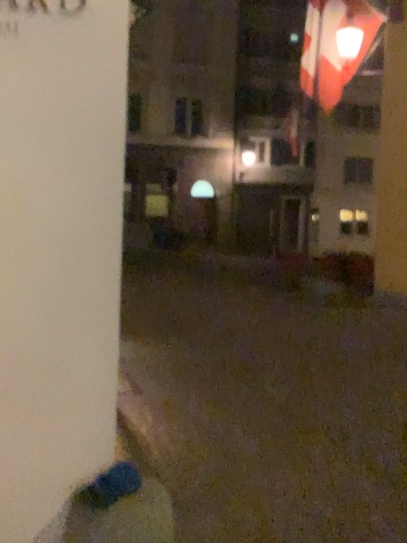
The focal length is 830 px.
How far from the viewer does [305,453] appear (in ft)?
16.0

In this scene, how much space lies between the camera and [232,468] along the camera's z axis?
462 cm

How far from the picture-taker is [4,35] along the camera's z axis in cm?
288

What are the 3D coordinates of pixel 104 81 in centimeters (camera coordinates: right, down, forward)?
(-36, -68, 294)

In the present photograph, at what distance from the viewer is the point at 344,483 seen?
4515 millimetres

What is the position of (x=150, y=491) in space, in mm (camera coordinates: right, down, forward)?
(-191, 792, 3056)

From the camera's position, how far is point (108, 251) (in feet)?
9.97

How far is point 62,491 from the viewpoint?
3.12 m

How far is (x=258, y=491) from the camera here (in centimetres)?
435

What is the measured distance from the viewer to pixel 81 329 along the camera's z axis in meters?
3.05

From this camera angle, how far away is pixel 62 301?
3027 millimetres
